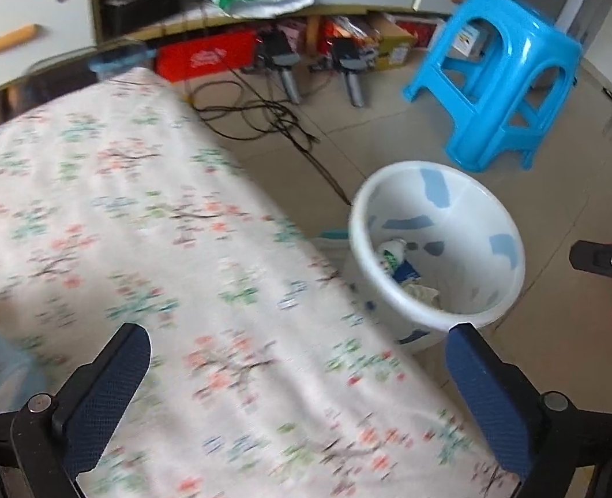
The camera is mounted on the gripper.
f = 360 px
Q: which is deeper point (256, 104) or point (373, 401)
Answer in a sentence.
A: In terms of distance to the camera, between point (256, 104) and point (373, 401) the larger belongs to point (256, 104).
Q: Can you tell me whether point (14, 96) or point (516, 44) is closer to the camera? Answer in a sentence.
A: Checking point (14, 96) against point (516, 44), the one with less depth is point (14, 96).
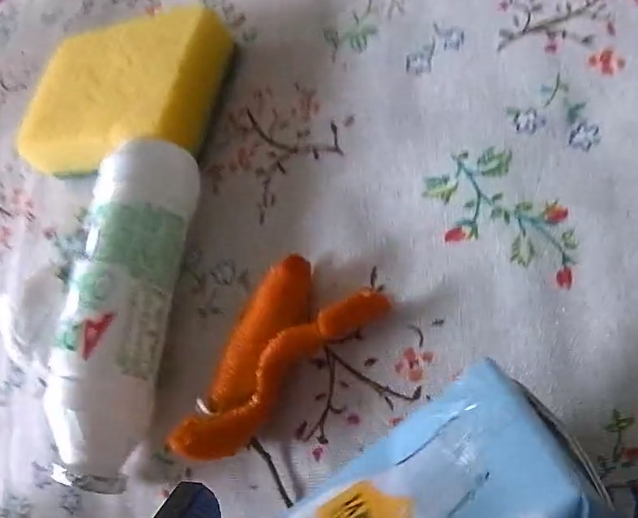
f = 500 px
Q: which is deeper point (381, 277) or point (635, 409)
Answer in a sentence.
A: In terms of distance to the camera, between point (381, 277) and point (635, 409) the larger belongs to point (381, 277).
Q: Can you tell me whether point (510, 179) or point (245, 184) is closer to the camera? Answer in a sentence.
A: Checking point (510, 179) against point (245, 184), the one with less depth is point (510, 179).
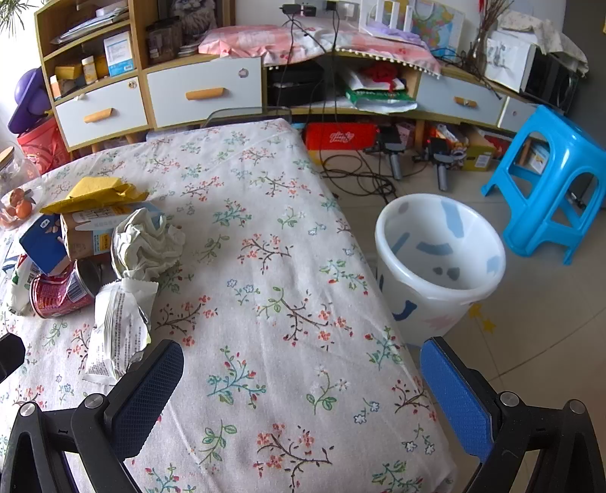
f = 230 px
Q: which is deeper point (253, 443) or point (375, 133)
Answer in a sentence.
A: In terms of distance to the camera, between point (253, 443) and point (375, 133) the larger belongs to point (375, 133).
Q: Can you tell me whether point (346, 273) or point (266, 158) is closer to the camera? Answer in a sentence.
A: Checking point (346, 273) against point (266, 158), the one with less depth is point (346, 273).
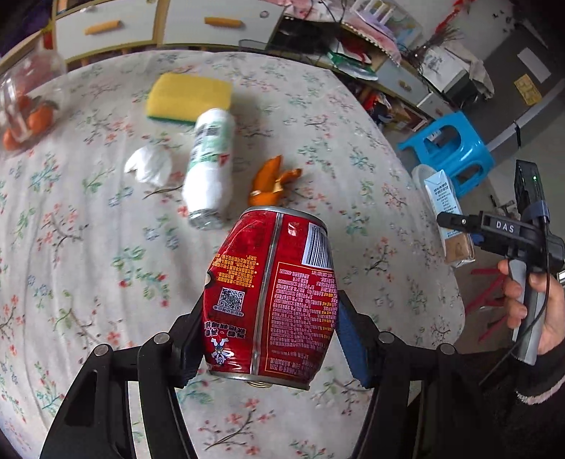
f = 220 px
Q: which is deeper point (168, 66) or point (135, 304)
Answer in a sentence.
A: In terms of distance to the camera, between point (168, 66) and point (135, 304) the larger belongs to point (168, 66).
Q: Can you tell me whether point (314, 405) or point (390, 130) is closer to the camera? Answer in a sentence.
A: Checking point (314, 405) against point (390, 130), the one with less depth is point (314, 405).
